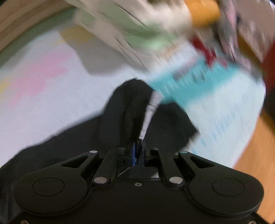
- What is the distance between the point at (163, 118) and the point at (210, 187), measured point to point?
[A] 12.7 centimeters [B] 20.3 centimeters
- [B] 20.3 centimeters
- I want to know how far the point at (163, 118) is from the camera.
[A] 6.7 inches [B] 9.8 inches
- [B] 9.8 inches
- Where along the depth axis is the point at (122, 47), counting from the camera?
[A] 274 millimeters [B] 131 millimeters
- [A] 274 millimeters
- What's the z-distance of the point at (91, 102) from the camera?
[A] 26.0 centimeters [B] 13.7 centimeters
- [A] 26.0 centimeters
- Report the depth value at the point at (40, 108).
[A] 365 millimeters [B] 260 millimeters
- [B] 260 millimeters
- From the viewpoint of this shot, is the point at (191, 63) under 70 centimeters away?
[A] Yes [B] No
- [A] Yes
